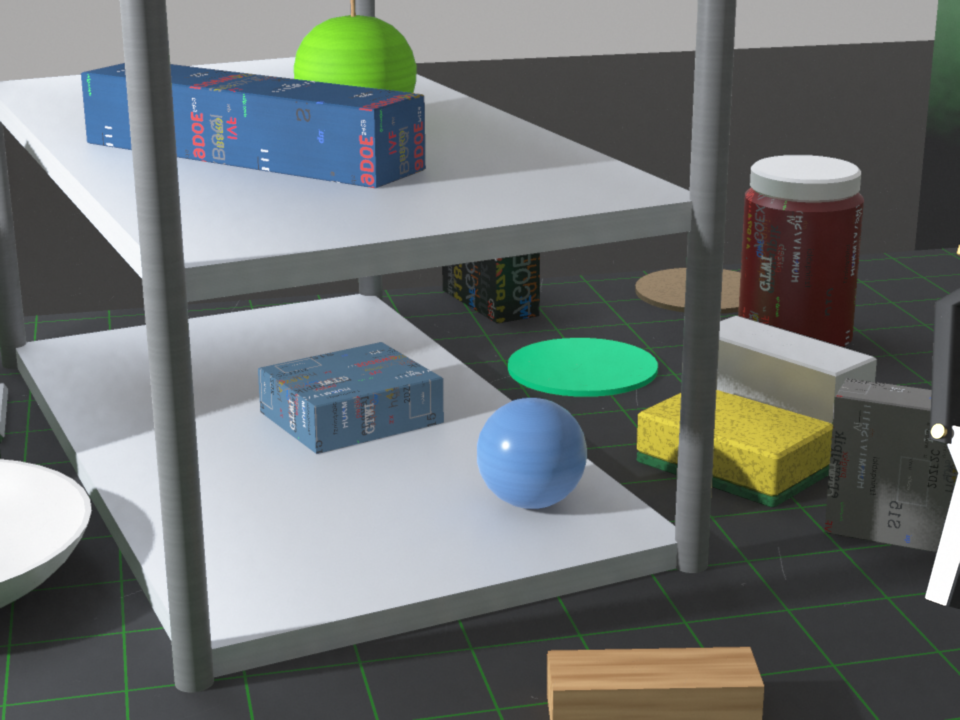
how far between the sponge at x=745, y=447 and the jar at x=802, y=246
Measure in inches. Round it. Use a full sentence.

The vector from the sponge at x=745, y=447 to the jar at x=802, y=246 has a length of 9 inches.

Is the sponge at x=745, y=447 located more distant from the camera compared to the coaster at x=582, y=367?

nope

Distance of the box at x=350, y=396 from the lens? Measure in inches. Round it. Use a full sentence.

The distance from the camera to the box at x=350, y=396 is 36 inches.

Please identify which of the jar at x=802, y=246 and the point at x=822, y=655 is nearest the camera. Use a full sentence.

In this photo, of the jar at x=802, y=246 and the point at x=822, y=655, the one closer to the camera is the point at x=822, y=655.

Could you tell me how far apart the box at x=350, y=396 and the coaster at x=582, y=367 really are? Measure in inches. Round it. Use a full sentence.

The box at x=350, y=396 and the coaster at x=582, y=367 are 8 inches apart.

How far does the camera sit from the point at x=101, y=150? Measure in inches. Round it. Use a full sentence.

The point at x=101, y=150 sits 33 inches from the camera.

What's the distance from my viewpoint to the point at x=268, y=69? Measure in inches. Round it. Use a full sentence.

The distance between the lens and the point at x=268, y=69 is 41 inches.

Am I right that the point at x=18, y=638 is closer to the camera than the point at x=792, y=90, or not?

yep

